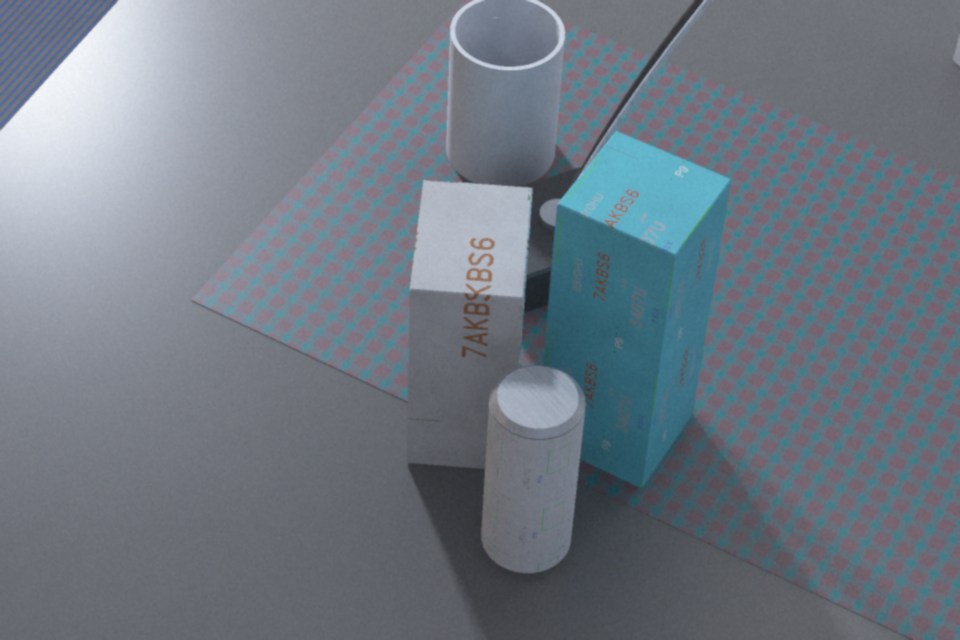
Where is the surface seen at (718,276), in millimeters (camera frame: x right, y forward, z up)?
(158, 1503, 29)

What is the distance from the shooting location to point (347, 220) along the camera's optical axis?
152.5cm

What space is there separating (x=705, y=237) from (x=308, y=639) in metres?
0.322

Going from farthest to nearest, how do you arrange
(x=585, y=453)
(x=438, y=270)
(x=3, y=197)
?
1. (x=3, y=197)
2. (x=585, y=453)
3. (x=438, y=270)

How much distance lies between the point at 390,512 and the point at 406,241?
0.738 feet

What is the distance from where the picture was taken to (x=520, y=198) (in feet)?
4.342

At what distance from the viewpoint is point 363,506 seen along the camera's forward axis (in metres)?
1.367

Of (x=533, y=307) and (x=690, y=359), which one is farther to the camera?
(x=533, y=307)

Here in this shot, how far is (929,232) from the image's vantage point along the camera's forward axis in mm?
1537

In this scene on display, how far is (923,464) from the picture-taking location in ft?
4.603

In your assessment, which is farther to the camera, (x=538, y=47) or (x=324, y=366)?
(x=538, y=47)

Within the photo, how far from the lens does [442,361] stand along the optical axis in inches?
51.82

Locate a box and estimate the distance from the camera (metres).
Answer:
(634,298), 1.270 metres

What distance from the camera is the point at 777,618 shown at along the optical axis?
1.323m

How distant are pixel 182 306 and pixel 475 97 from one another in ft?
0.773

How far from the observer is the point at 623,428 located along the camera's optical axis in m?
1.352

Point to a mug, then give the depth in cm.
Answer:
[504,101], 149.2 cm

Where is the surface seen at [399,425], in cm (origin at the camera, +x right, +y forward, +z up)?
(-5.0, 141.0, -6.5)

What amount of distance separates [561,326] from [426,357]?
0.264 ft
